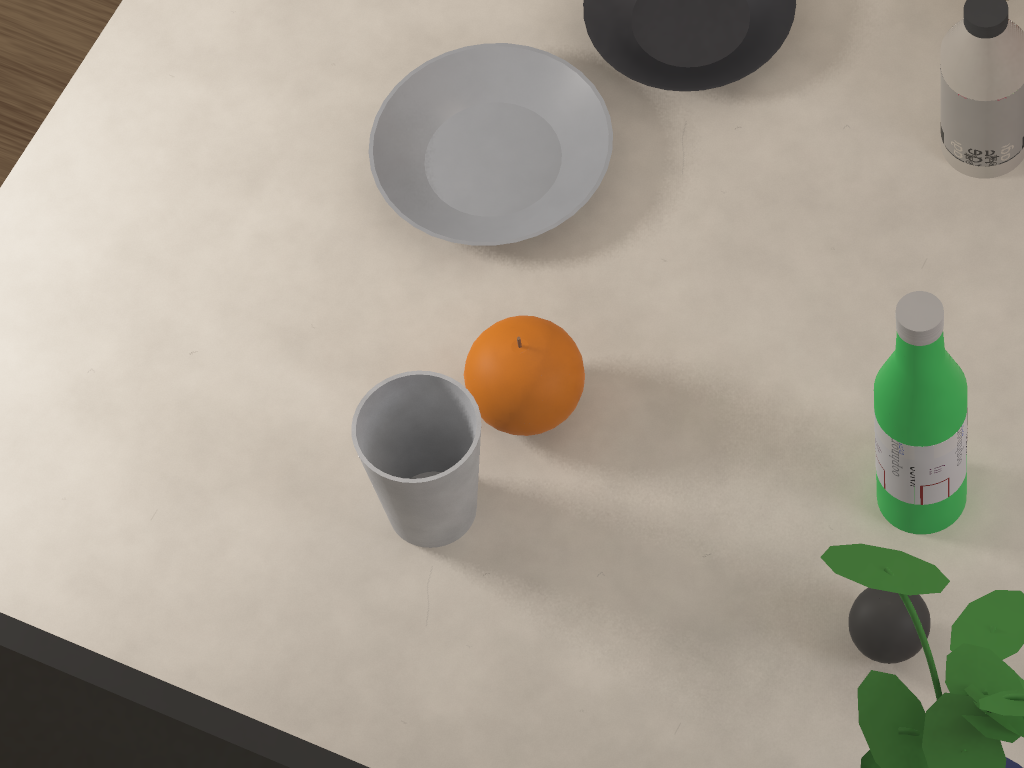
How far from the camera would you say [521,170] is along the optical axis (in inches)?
124.86

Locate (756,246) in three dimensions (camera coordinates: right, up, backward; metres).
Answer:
(0.170, 0.095, -3.127)

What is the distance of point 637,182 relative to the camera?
3.163 meters

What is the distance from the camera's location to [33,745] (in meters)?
2.890

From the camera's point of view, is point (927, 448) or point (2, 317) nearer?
point (927, 448)

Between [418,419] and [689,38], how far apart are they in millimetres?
394

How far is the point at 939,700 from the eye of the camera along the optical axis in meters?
2.579

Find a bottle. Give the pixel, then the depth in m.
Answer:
(982, 91), 3.051 m

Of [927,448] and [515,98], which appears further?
[515,98]

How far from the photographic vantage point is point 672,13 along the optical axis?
127.22 inches

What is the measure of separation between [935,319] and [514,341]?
13.04 inches

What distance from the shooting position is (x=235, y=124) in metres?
3.217

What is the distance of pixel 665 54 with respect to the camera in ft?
10.542

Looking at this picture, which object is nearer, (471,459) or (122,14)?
(471,459)

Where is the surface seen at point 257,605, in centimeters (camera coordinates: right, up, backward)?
(-17.0, -14.8, -301.1)

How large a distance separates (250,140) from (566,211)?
0.244 m

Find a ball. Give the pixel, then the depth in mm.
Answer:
(886,625), 2908 mm

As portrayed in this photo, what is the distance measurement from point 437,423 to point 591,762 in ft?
0.832

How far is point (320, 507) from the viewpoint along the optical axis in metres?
3.047
